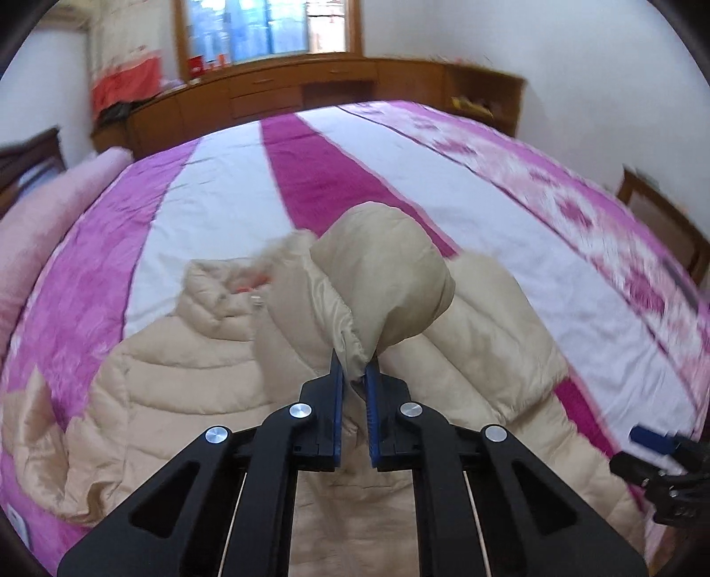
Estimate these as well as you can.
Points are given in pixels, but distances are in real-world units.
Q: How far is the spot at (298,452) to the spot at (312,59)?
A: 220.7 centimeters
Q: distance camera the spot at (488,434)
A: 6.4 centimeters
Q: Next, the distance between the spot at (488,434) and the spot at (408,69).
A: 228.7 centimeters
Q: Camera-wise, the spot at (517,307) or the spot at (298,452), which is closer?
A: the spot at (298,452)
